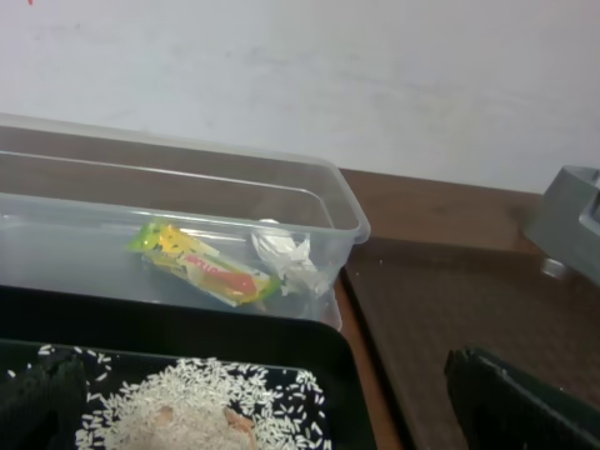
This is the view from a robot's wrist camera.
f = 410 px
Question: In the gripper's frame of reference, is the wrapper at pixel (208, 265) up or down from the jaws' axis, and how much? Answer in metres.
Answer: Down 0.074m

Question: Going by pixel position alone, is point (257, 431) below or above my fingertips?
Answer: Below

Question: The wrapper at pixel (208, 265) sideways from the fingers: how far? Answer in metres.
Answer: Left 0.037m

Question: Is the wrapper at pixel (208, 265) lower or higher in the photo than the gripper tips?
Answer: Higher

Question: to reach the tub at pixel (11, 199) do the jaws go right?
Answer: No

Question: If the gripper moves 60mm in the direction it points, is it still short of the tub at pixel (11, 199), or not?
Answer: Yes

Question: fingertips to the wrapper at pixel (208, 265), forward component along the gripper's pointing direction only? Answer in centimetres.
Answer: ~16.6cm

